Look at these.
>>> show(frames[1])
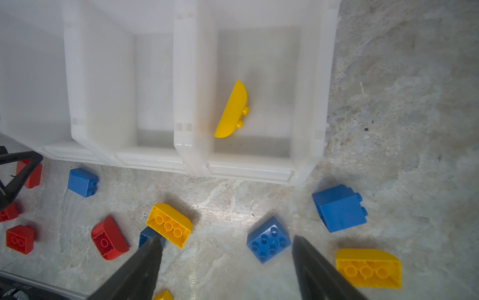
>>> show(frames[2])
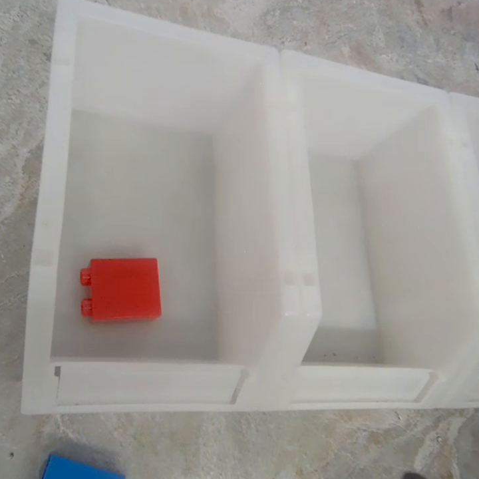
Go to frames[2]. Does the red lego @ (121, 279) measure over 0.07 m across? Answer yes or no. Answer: no
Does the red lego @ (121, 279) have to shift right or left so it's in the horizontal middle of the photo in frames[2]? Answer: right
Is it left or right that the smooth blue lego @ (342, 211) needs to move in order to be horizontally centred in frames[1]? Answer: left
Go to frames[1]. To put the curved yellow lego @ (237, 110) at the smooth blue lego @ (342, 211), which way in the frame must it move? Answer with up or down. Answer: down
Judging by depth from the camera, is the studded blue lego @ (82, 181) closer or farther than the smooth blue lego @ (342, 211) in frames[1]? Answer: farther
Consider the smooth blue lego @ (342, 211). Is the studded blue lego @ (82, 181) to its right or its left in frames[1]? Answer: left
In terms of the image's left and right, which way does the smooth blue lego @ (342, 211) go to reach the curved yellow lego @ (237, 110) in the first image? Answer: left
